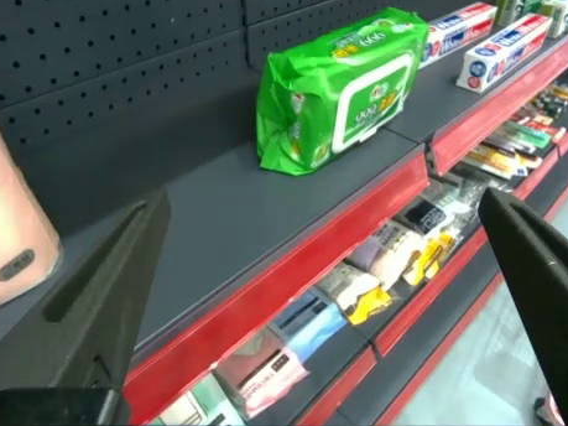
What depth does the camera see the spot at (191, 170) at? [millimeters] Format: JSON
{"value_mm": 426}

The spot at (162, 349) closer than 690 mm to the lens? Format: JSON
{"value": true}

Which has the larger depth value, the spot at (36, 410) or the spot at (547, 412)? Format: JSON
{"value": "spot at (547, 412)"}

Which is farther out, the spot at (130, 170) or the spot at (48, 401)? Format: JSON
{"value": "spot at (130, 170)"}

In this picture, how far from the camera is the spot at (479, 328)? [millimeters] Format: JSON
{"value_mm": 1265}

